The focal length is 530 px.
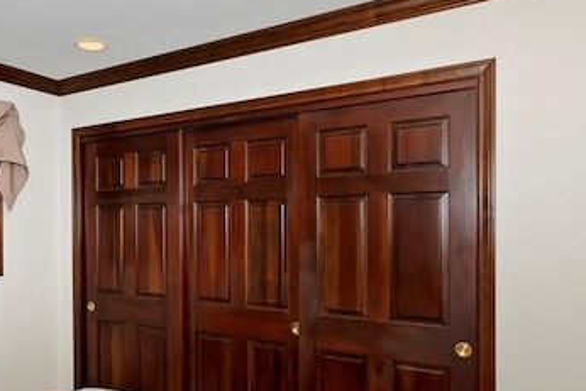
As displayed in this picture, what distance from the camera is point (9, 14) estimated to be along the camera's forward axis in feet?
7.89

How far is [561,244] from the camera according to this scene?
2.33 m

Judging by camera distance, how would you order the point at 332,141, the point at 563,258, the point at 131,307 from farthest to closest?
the point at 131,307, the point at 332,141, the point at 563,258

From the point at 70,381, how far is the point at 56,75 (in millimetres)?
2123

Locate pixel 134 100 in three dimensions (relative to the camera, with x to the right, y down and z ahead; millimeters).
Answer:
(-1014, -604, 3318)

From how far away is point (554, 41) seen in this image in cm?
239

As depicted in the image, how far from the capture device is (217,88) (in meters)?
3.05

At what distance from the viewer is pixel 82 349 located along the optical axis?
3453mm

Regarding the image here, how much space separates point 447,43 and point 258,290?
1.50m

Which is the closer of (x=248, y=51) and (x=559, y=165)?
(x=559, y=165)

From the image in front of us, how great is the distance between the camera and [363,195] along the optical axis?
2.68 metres

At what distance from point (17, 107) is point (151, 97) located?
36.1 inches

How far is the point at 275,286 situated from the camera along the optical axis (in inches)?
114

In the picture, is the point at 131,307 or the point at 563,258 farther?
the point at 131,307

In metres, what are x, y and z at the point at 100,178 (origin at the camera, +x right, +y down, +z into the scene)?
(-1.30, -0.12, 3.46)

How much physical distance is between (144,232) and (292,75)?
4.34ft

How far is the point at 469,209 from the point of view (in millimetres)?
2483

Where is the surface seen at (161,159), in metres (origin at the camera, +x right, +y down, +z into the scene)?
(-0.82, -0.22, 3.25)

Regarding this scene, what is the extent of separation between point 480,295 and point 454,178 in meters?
0.51

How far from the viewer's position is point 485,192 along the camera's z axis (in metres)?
2.45

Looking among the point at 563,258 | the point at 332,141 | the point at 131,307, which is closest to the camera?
the point at 563,258

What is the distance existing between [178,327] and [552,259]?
76.4 inches

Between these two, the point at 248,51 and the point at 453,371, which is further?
the point at 248,51
